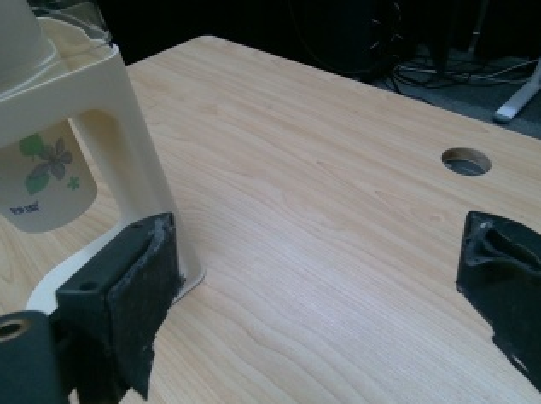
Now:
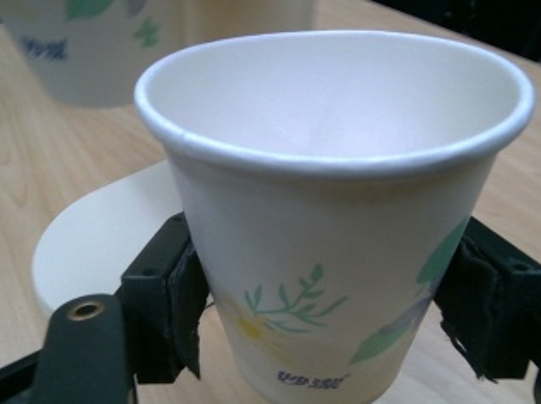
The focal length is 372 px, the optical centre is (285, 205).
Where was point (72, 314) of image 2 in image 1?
on the gripper
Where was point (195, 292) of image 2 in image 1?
on the gripper
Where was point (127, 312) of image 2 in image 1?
on the gripper
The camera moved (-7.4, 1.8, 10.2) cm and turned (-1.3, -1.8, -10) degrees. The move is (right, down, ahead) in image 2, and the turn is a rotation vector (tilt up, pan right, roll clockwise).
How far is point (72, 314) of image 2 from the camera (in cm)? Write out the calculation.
In image 1: it moves with the camera, so can't triangulate
Estimated depth ≈ 6.1 cm
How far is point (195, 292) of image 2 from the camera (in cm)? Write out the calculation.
In image 1: it moves with the camera, so can't triangulate
Estimated depth ≈ 7.8 cm
